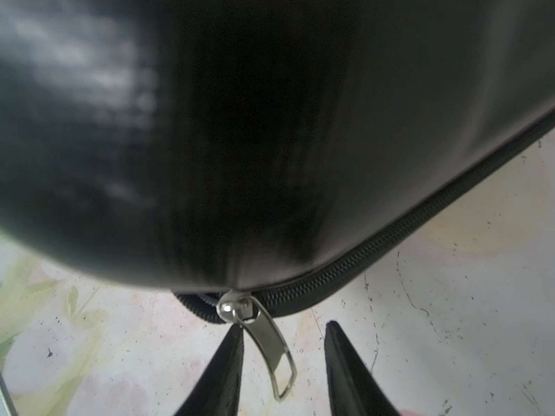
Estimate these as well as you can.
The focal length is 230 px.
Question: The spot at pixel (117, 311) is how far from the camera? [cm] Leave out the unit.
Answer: 22.7

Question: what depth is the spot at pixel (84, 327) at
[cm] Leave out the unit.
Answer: 22.7

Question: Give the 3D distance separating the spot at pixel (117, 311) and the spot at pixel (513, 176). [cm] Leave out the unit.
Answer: 40.0

